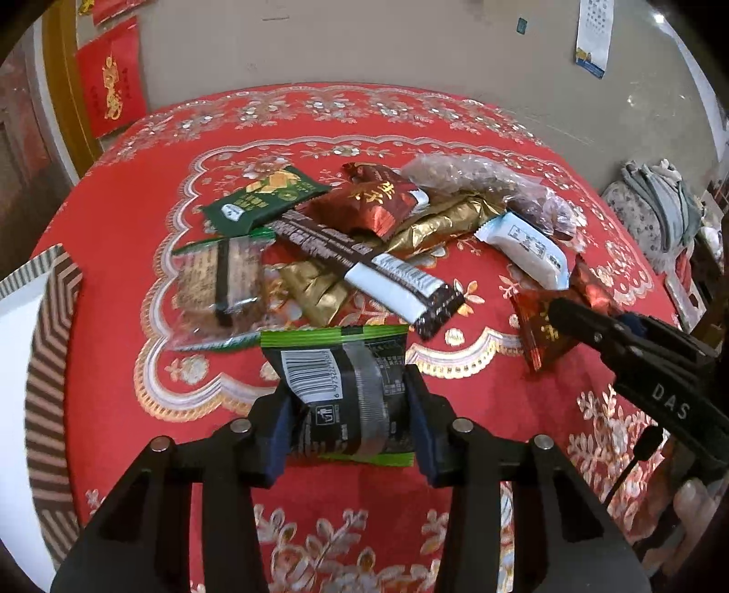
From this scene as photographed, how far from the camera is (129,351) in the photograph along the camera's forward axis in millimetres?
129

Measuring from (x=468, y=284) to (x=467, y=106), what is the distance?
1.756 feet

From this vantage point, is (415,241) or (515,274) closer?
(415,241)

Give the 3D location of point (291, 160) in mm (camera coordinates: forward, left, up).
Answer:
(248, 58, 136)

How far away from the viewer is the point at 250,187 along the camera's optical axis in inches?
8.02

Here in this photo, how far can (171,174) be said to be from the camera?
233mm

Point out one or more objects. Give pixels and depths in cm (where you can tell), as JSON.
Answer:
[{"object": "striped box", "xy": [50, 347]}, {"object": "gold foil packet", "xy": [438, 224], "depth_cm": 17.6}]

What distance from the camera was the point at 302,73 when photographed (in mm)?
439

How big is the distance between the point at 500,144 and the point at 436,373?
0.401 m

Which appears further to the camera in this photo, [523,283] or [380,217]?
[523,283]

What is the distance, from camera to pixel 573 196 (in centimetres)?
29.8

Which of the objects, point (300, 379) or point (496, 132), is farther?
point (496, 132)

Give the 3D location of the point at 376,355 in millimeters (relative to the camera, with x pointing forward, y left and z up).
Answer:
(108, -10, -22)

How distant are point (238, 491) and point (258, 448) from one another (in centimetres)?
2.0

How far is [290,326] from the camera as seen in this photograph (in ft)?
0.492

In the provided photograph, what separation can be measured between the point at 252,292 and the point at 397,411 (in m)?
0.087

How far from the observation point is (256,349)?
14.1 cm

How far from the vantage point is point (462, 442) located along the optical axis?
2.76 inches
